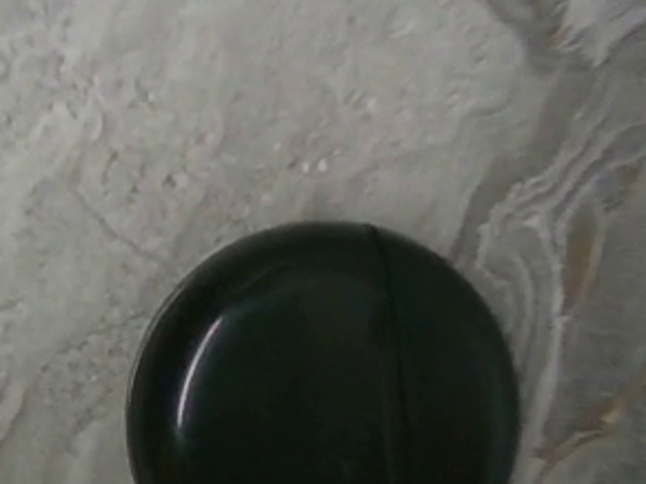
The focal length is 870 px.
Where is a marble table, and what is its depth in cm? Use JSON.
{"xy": [7, 81], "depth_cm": 11.2}
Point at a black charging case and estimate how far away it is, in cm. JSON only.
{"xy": [320, 418], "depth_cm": 10.2}
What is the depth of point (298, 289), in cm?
10.1
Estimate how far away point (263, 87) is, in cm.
11.8
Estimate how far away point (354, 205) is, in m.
0.120
